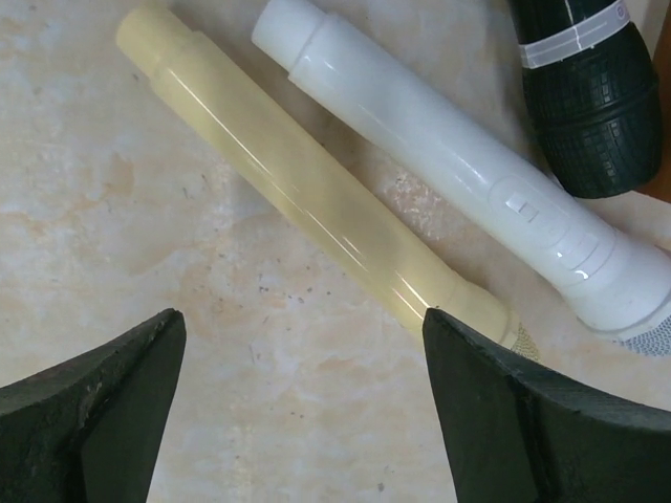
sideways offset of the cream plastic microphone at (199, 83) from fingertips: 4.0cm to the left
the white plastic microphone at (625, 285) side relative to gripper (left/right): right
forward TCP travel left to the cream plastic microphone at (199, 83): 8.1cm
tool tip to the white plastic microphone at (625, 285) along axis: 3.1cm
